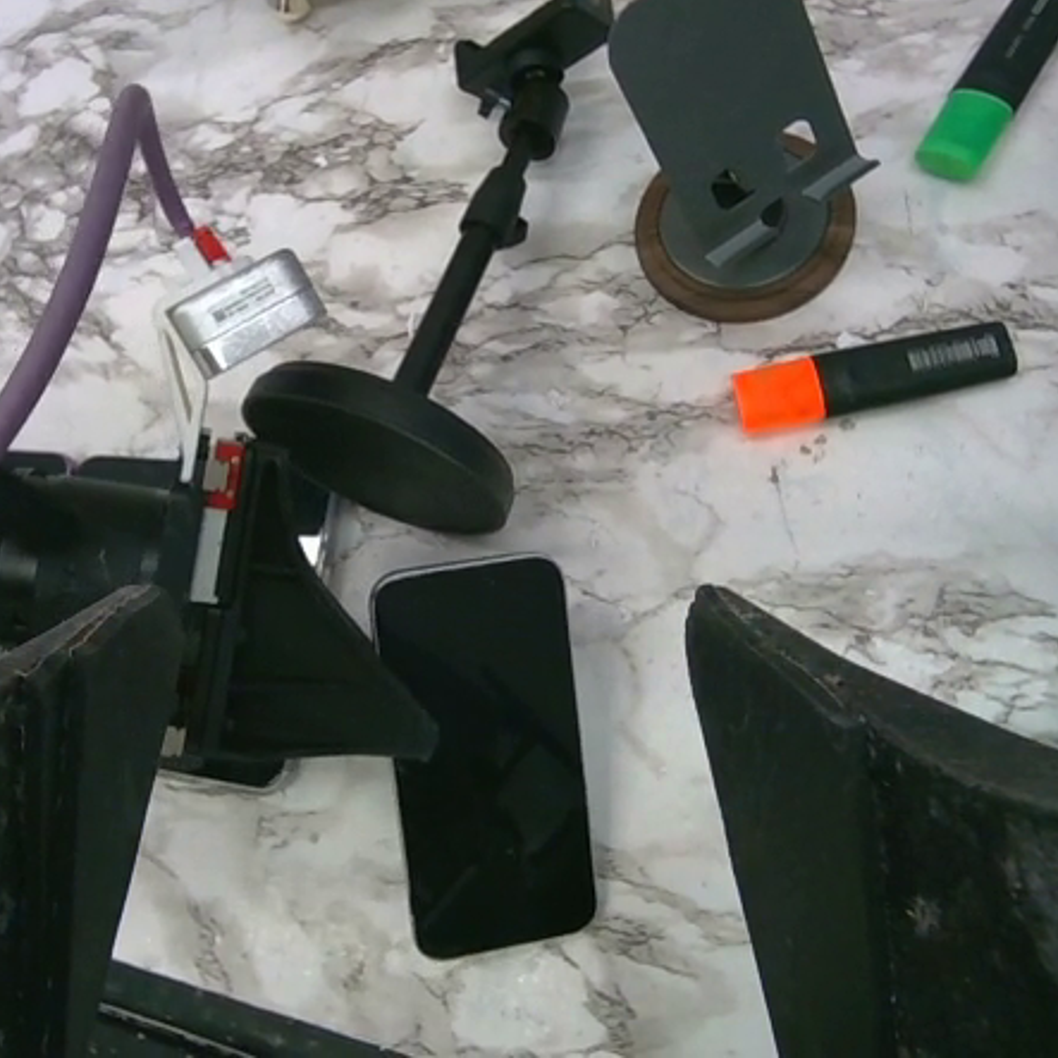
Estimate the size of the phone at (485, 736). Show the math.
Real span ≈ 14.6 cm
Endpoints: (462, 565), (513, 944)
Span in pixels = √((513 − 462)² + (944 − 565)²) = 382 px
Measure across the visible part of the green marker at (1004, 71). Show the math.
Real span ≈ 2.6 cm
Endpoints: (977, 54), (1030, 87)
Span in pixels = √((1030 − 977)² + (87 − 54)²) = 62 px
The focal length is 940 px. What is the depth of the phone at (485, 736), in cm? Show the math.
Distance = focal length × real span / span in pixels = 940 × 14.6 / 382 = 35.9 cm
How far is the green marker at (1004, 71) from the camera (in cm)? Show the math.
Distance = focal length × real span / span in pixels = 940 × 2.6 / 62 = 39.4 cm
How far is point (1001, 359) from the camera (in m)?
0.36
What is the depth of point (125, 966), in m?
0.41
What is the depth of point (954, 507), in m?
0.36
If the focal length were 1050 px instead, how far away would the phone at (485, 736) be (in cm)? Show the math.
Distance = focal length × real span / span in pixels = 1050 × 14.6 / 382 = 40.1 cm
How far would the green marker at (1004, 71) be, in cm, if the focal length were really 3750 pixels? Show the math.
Distance = focal length × real span / span in pixels = 3750 × 2.6 / 62 = 157.3 cm
